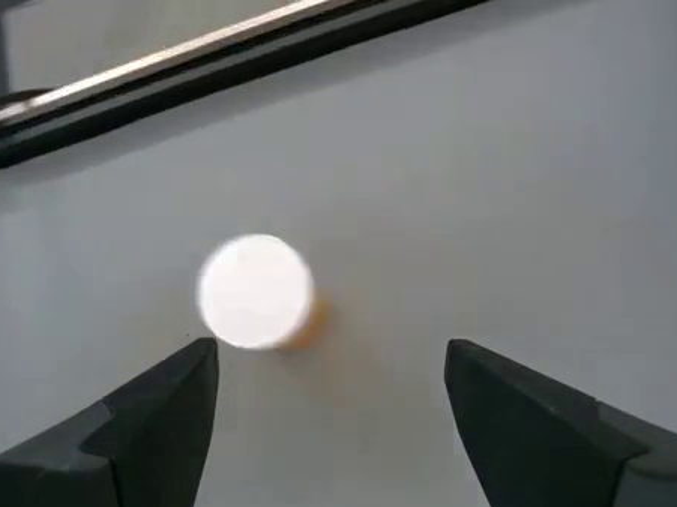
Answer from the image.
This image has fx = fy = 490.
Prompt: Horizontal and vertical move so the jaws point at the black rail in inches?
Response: left 2.5; up 2.8

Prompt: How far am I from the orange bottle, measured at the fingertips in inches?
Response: 3.2

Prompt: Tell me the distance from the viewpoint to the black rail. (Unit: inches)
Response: 10.8

